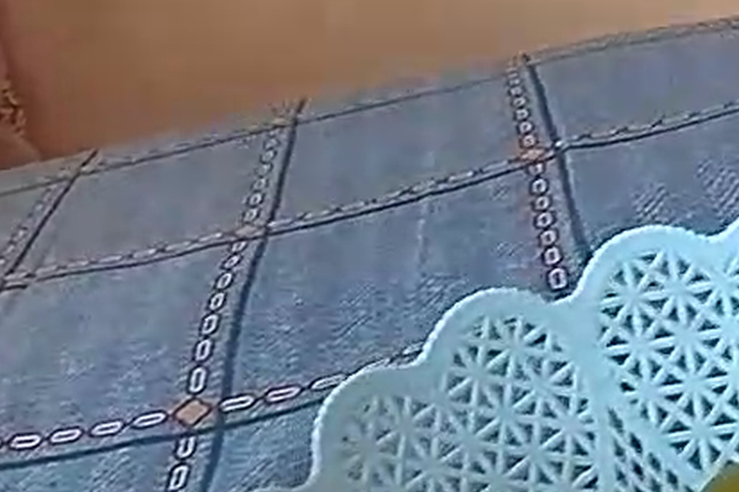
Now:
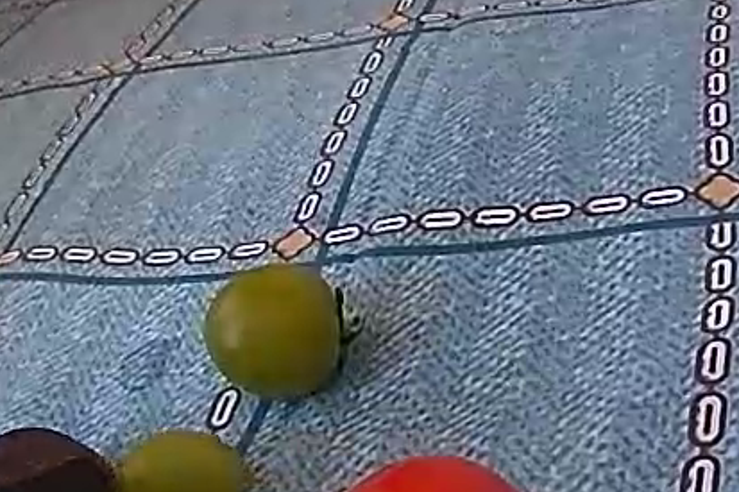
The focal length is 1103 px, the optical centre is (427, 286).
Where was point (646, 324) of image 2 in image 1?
out of view
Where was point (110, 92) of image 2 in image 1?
out of view
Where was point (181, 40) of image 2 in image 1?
out of view
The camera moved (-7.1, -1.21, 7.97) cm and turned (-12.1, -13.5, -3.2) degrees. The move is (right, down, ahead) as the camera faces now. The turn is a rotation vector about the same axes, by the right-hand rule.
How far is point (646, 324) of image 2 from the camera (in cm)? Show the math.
Match in image 1: out of view, so can't triangulate
Depth ≈ 26.3 cm
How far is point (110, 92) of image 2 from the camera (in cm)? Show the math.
Match in image 1: out of view, so can't triangulate
Depth ≈ 44.7 cm
